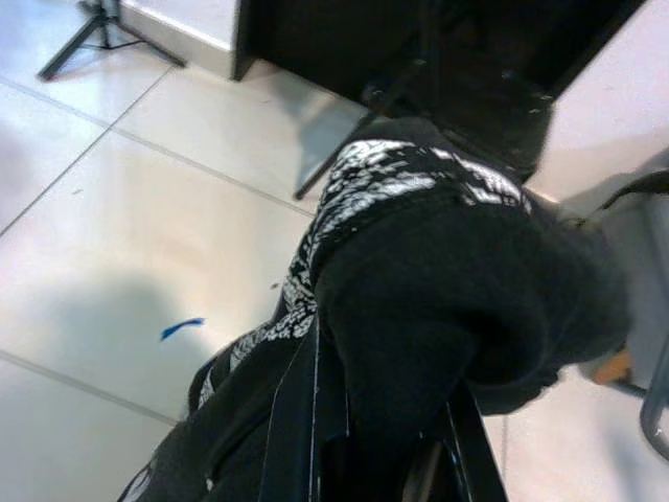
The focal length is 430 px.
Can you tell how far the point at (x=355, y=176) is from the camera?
81 mm
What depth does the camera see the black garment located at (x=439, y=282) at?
63 mm
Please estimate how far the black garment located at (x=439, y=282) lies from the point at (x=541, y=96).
1041 mm
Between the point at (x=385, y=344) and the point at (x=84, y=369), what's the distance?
852 mm
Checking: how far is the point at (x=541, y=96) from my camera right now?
947 mm
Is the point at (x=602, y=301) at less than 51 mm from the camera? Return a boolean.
false
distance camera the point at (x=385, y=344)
64 mm
